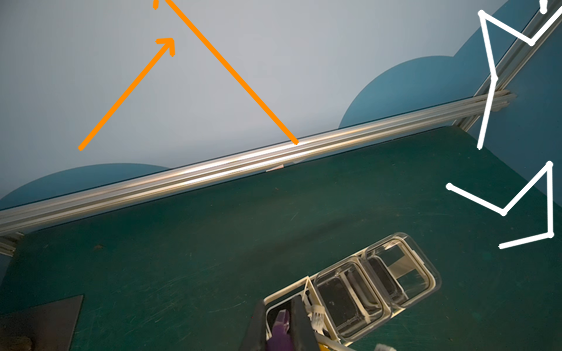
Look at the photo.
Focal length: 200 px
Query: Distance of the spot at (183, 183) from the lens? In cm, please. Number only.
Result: 38.1
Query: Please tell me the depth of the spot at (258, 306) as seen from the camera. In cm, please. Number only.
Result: 8.9
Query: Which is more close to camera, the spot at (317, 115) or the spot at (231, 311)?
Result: spot at (231, 311)
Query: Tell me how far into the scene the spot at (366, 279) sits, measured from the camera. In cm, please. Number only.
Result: 26.3
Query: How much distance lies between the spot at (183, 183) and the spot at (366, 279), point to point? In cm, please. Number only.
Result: 34.7
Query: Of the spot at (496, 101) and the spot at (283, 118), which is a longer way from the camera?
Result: spot at (496, 101)
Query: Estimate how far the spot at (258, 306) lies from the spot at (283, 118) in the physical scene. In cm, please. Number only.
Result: 36.5
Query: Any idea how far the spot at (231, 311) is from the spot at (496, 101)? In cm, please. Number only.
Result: 72.5
